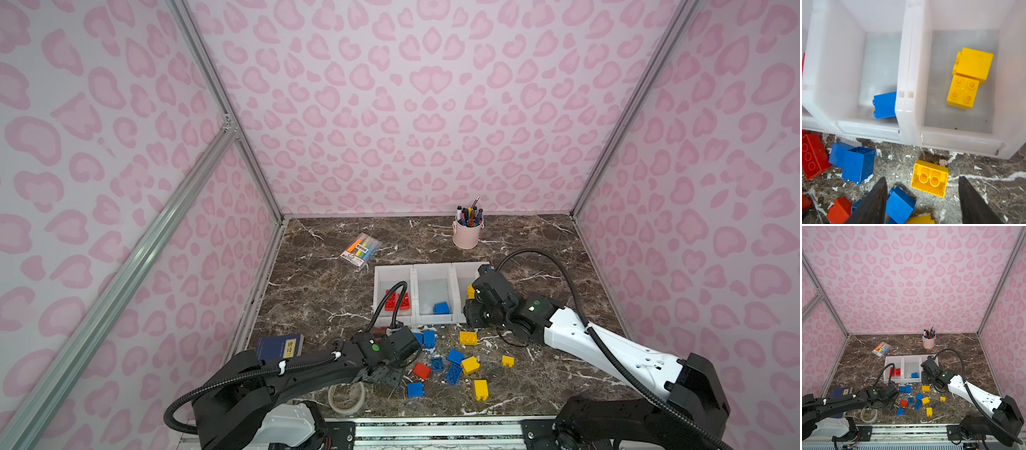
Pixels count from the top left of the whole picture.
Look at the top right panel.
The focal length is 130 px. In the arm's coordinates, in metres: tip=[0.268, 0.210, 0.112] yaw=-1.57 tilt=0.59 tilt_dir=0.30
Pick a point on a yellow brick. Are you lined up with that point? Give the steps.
Yellow brick: pixel (929, 178)
Going straight down, the gripper lands at: (933, 152)
Gap right in the image ~ -0.005 m
Gap up in the image ~ -0.028 m
Image right, in the arm's axes = (cos(yaw), sin(yaw)) = (cos(-1.57), sin(-1.57)) = (0.001, -1.000)
Image up, in the arm's axes = (-sin(yaw), cos(yaw)) = (1.000, 0.001)
Move = gap right * image right + gap up * image up = -0.005 * (0.001, -1.000) + (-0.028) * (1.000, 0.001) = (-0.028, 0.005) m
Target = tip + move = (0.268, 0.210) + (-0.028, 0.005) = (0.240, 0.215) m
Length of the move = sqrt((-0.028)**2 + 0.005**2) = 0.028 m
Lined up (within 0.02 m)? 0.028 >= 0.02, so no
